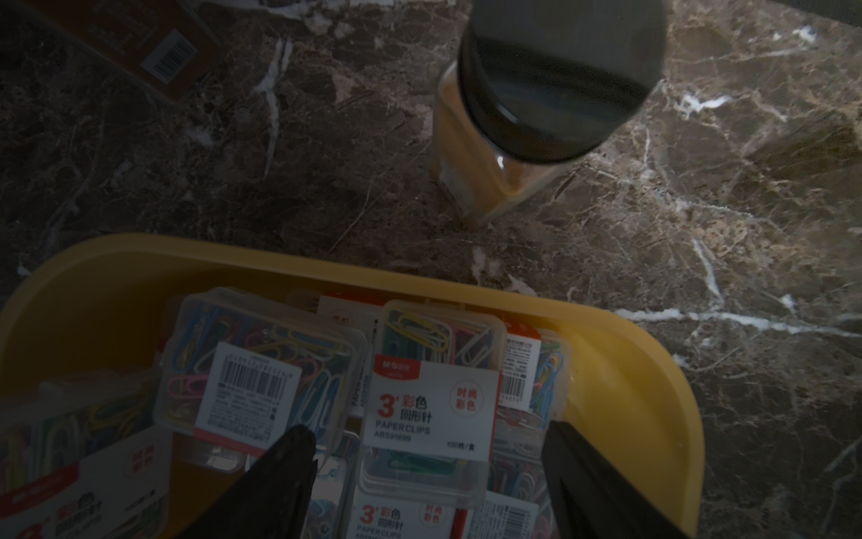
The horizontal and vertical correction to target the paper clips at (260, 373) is 0.065 metres to the left and 0.003 metres up.
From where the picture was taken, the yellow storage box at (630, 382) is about 0.124 metres away.
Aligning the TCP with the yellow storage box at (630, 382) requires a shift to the right.
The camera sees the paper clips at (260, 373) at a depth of 0.114 metres.
